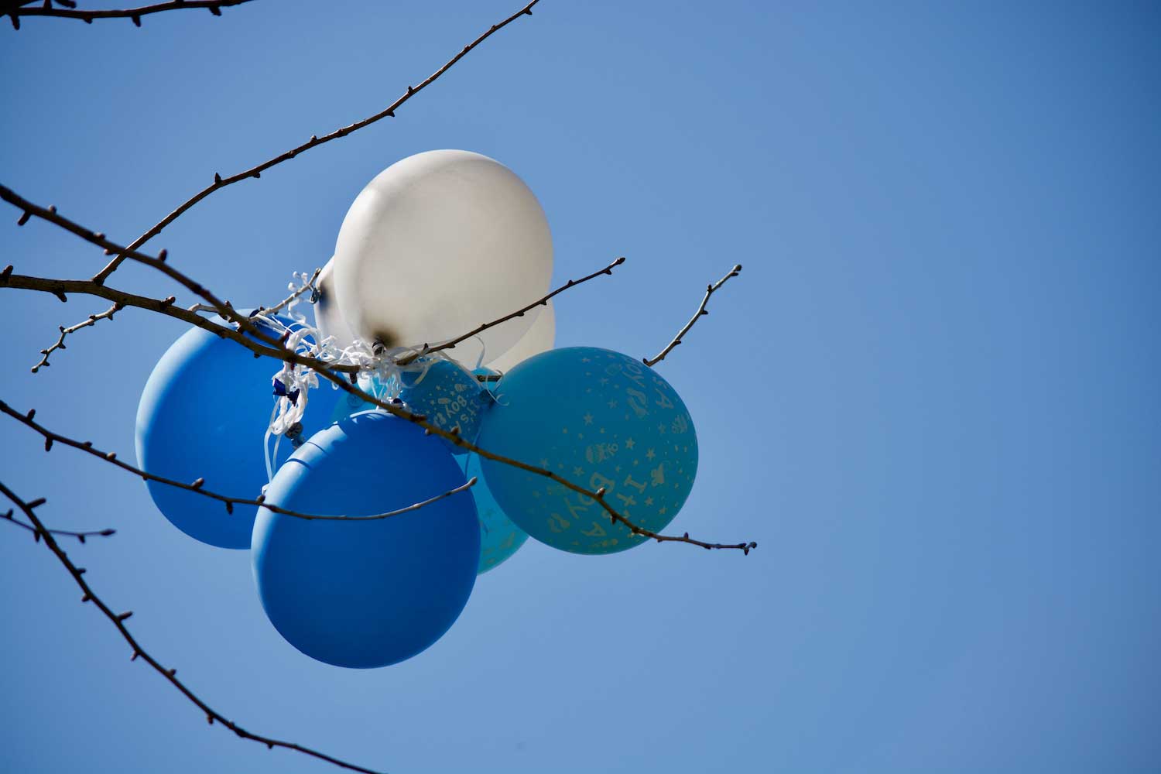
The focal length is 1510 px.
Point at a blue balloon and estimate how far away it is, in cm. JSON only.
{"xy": [371, 557], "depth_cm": 163.0}
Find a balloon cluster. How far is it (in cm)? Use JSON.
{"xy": [387, 462], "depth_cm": 167.7}
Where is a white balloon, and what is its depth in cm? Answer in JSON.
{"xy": [443, 253], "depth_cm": 172.7}
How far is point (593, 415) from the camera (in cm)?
168.3
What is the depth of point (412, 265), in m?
1.720
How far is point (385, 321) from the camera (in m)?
1.734
